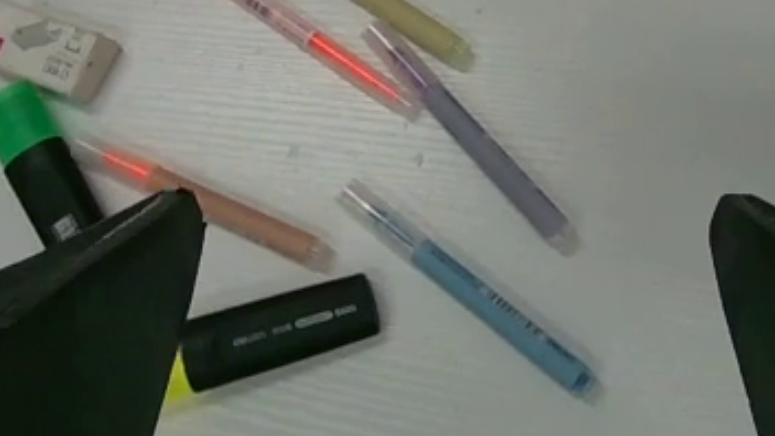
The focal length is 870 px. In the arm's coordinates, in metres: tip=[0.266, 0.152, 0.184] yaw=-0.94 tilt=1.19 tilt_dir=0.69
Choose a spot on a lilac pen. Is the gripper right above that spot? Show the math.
Lilac pen: pixel (401, 60)
Going straight down, the gripper lands at: (524, 309)
Gap right in the picture ≈ -0.048 m
Gap up in the picture ≈ 0.099 m
Picture right, in the arm's axes = (cos(yaw), sin(yaw)) = (cos(-0.94), sin(-0.94)) = (0.590, -0.808)
Picture up, in the arm's axes = (-sin(yaw), cos(yaw)) = (0.808, 0.590)
Move = gap right × picture right + gap up × picture up = -0.048 × (0.590, -0.808) + 0.099 × (0.808, 0.590) = (0.052, 0.097) m
New position = tip + move = (0.266, 0.152) + (0.052, 0.097) = (0.318, 0.249) m
Length of the move = √(0.052² + 0.097²) = 0.110 m
Lined up (within 0.02 m)? 0.110 ≥ 0.02, so no
